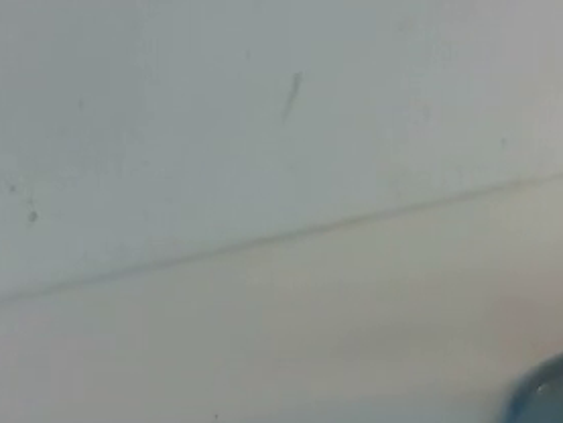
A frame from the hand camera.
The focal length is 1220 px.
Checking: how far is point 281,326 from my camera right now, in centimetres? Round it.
63

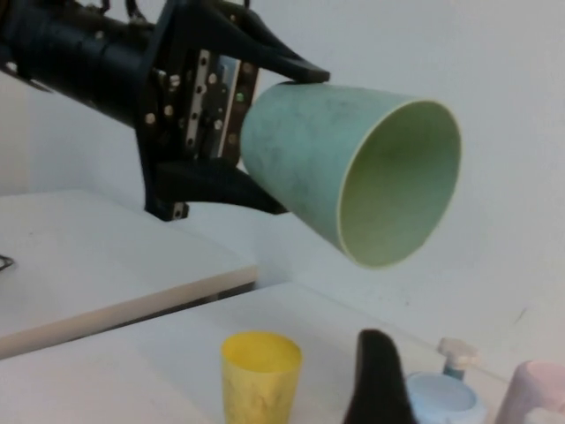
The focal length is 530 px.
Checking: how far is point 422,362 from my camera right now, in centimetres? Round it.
65

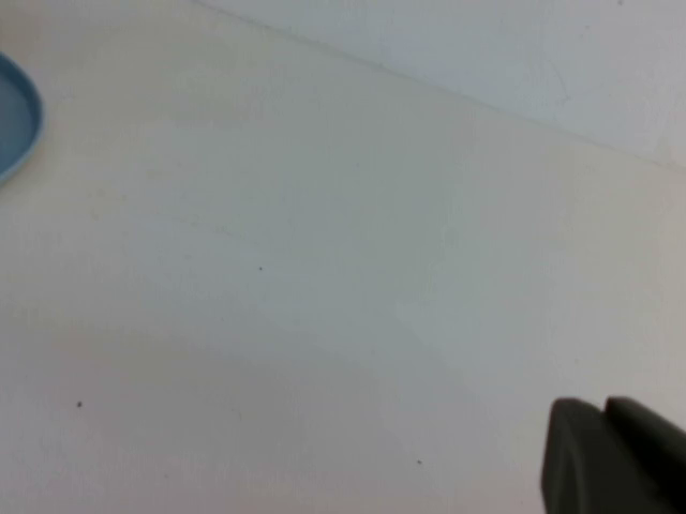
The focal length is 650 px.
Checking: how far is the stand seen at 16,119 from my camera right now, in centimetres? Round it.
34

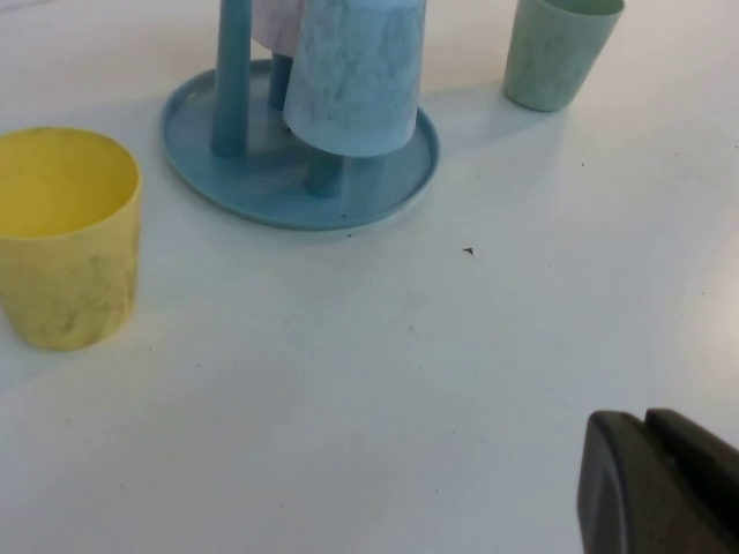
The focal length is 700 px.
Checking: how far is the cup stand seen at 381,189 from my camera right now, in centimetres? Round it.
46

